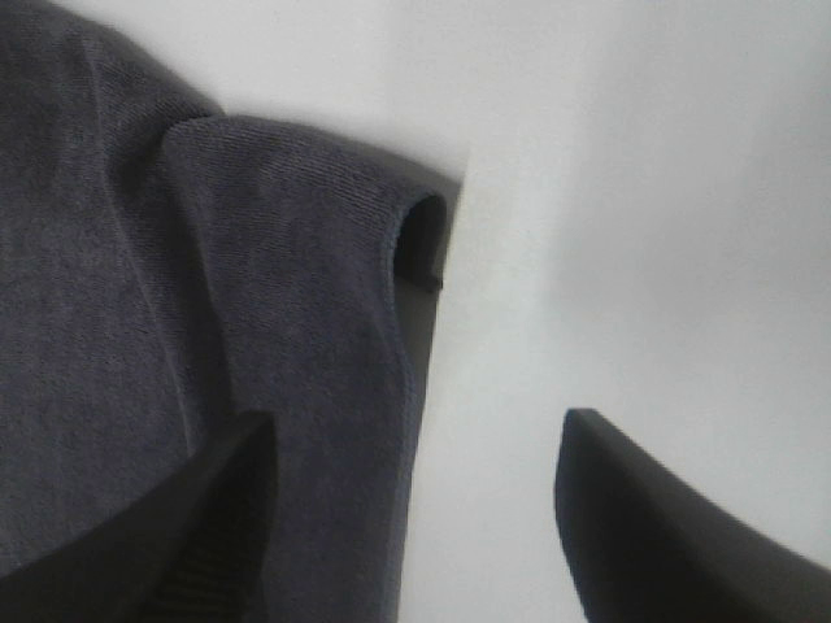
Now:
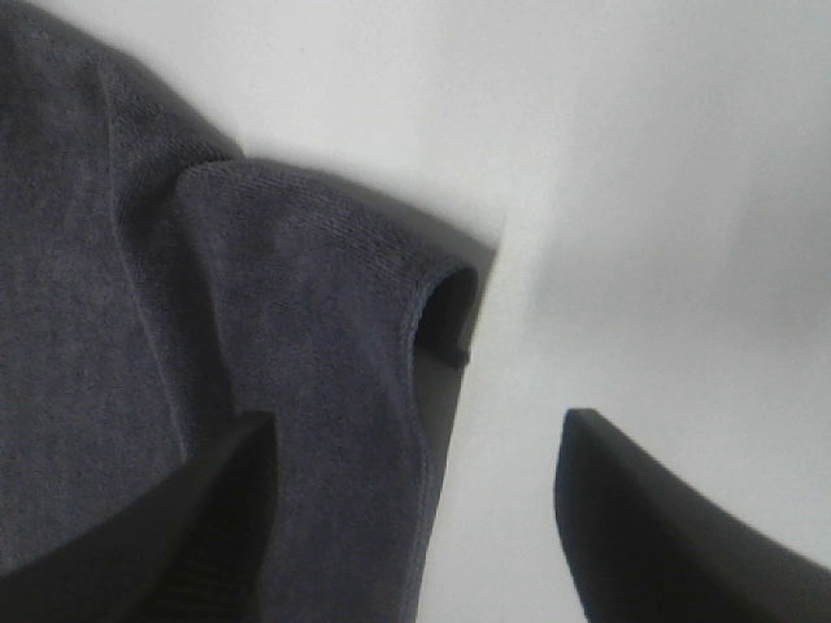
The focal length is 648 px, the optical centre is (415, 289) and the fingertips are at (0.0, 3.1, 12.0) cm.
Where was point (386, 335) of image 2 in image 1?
[367, 258]
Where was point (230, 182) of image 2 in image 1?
[214, 135]
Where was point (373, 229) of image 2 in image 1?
[350, 165]
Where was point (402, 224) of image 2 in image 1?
[376, 160]
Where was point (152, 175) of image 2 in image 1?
[140, 133]
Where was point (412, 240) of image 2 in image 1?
[386, 172]
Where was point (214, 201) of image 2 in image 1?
[200, 154]
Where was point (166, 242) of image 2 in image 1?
[155, 197]
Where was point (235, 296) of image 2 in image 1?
[223, 244]
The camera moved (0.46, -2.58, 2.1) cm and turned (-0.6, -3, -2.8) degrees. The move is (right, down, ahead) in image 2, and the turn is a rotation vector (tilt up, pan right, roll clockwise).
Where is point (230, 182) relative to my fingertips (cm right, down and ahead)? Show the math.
In image 1: (214, 135)
Lens distortion: small
Corrected for the turn = (214, 135) rotated by (0.6, 3, 2.8) degrees = (258, 121)
Disparity in y = 121 - 182 = -61 px
Pixels from centre = 121 - 289 = -168 px
Depth = (focal length * move down - pixels from centre * move ahead) / disparity = (648 * (-2.58) - (-168) * 2.1) / (-61) = (-1671.84 - (-352.8)) / (-61) = -1319.04 / (-61) = 21.6 cm
Right of the camera = (x - centre x) * depth / focal length = (230 - 415) * 21.6 / 648 = -6.2 cm
Down from the camera = (y - centre y) * depth / focal length = (182 - 289) * 21.6 / 648 = -3.6 cm
Offset = (right, down, depth) - fingertips = (-6.2, -3.6, 21.6) - (0.0, 3.1, 12.0) = (-6.2, -6.7, 9.6) cm
Between the fingers? no
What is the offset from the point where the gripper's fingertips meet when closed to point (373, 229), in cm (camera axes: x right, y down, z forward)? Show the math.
In image 1: (350, 165)
Lens distortion: small
Corrected for the turn = (350, 165) rotated by (0.6, 3, 2.8) degrees = (390, 156)
Disparity in y = 156 - 229 = -73 px
Pixels from centre = 156 - 289 = -133 px
Depth = (focal length * move down - pixels from centre * move ahead) / disparity = (648 * (-2.58) - (-133) * 2.1) / (-73) = (-1671.84 - (-279.3)) / (-73) = -1392.54 / (-73) = 19.1 cm
Right of the camera = (x - centre x) * depth / focal length = (373 - 415) * 19.1 / 648 = -1.2 cm
Down from the camera = (y - centre y) * depth / focal length = (229 - 289) * 19.1 / 648 = -1.8 cm
Offset = (right, down, depth) - fingertips = (-1.2, -1.8, 19.1) - (0.0, 3.1, 12.0) = (-1.2, -4.9, 7.1) cm
Between the fingers? no
